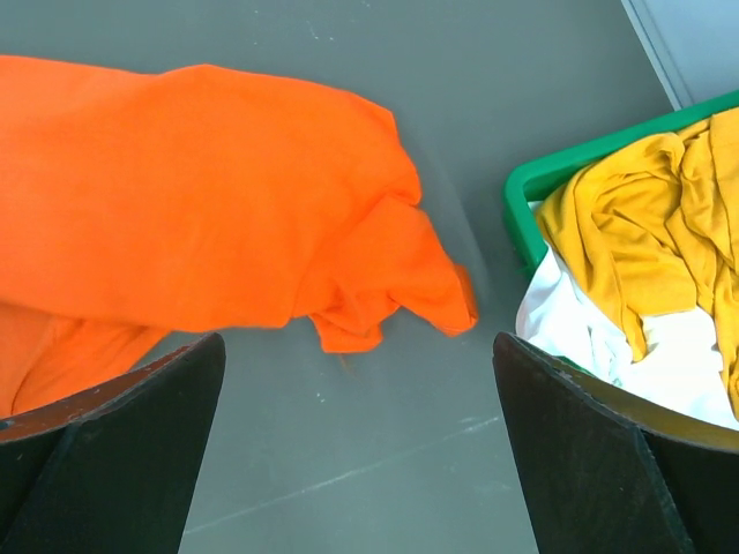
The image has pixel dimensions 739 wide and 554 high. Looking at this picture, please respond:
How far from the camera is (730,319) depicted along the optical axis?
28.8 cm

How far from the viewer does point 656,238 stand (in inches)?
11.92

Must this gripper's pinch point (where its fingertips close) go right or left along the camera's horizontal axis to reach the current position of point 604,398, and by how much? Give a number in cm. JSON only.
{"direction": "right", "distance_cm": 5.1}

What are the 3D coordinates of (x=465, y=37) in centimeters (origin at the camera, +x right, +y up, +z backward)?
(8.0, 20.2, -37.2)

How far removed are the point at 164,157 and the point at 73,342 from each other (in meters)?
0.148

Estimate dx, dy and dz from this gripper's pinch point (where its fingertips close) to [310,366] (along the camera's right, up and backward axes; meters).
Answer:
(-0.040, -0.043, -0.186)

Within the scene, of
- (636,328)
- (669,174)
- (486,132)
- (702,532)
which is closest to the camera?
(702,532)

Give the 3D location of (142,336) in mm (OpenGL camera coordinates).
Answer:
(-167, -41, -331)

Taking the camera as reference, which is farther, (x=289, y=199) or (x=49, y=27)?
(x=49, y=27)

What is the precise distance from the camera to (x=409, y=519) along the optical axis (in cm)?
32.0

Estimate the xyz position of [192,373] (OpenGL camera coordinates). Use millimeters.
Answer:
(-47, -25, -119)

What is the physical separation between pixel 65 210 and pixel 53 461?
31.9 cm

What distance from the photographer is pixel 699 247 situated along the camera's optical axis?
0.974 feet

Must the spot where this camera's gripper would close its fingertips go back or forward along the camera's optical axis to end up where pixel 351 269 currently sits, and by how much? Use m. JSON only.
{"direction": "forward", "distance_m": 0.164}

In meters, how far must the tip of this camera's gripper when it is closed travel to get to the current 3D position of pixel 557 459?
0.069

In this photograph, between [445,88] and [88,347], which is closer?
[88,347]

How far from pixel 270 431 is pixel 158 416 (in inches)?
9.58

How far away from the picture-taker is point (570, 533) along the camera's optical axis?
94mm

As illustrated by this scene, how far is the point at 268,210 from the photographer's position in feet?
1.068

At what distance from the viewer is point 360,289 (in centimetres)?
31.0

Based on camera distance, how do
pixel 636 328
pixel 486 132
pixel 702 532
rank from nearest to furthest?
1. pixel 702 532
2. pixel 636 328
3. pixel 486 132

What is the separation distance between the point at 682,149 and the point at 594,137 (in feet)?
0.256

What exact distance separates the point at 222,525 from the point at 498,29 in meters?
0.442

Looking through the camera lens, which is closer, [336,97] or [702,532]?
[702,532]

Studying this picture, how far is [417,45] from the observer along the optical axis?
0.370 m

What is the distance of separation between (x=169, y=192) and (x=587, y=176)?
0.290 meters

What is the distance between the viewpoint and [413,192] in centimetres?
32.7
